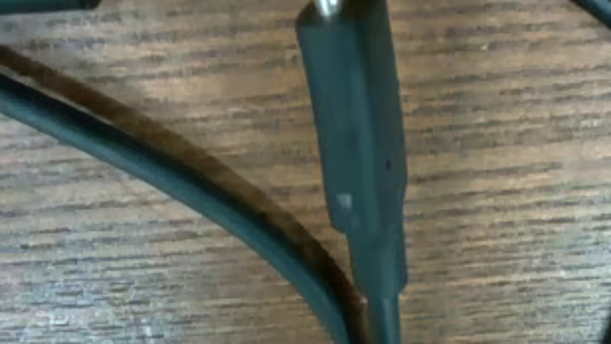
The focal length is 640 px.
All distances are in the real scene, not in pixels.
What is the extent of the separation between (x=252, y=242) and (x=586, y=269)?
4.6 centimetres

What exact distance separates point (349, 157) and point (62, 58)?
3.7 cm

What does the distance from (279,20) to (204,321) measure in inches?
1.66

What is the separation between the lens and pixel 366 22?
0.062 metres

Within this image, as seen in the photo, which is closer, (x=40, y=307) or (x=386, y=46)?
(x=386, y=46)

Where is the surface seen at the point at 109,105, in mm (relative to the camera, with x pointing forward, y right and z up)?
(81, -23, 8)

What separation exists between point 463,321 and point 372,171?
0.110 ft

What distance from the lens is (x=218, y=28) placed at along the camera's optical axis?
0.077 meters

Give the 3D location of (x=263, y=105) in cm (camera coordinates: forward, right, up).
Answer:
(7.9, -0.5, 0.8)

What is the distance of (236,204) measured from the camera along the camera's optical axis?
0.272 feet

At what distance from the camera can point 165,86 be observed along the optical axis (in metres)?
0.079

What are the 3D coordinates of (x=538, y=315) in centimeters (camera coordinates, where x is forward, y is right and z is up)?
(8.7, 3.3, -2.0)

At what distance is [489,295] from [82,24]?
0.203 feet

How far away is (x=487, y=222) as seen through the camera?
0.271 feet

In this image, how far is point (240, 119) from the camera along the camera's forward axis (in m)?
0.080

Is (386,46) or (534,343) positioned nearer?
(386,46)

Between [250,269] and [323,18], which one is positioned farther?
[250,269]

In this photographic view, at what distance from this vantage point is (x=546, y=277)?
85mm

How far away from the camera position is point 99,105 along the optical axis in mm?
81

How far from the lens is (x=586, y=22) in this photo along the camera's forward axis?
0.073m
